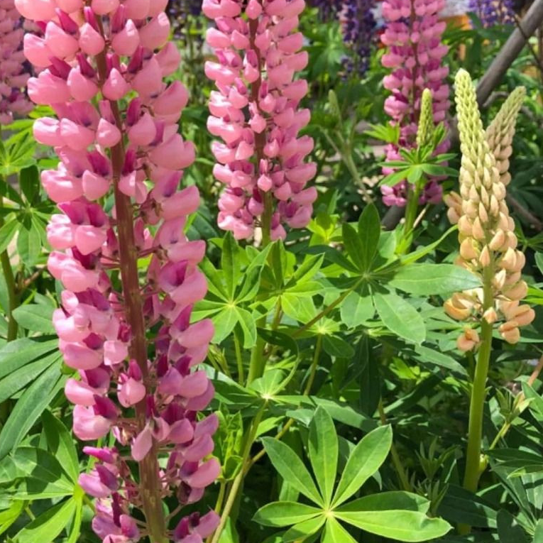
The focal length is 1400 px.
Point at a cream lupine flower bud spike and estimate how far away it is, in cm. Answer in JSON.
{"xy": [485, 228], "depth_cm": 86.6}
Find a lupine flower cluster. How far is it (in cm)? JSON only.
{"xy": [142, 219], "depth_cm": 81.0}
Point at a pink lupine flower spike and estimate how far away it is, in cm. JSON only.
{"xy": [410, 13], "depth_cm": 117.2}
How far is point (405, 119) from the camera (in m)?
1.150
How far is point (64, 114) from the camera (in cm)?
79.7
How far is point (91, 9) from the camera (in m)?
0.790
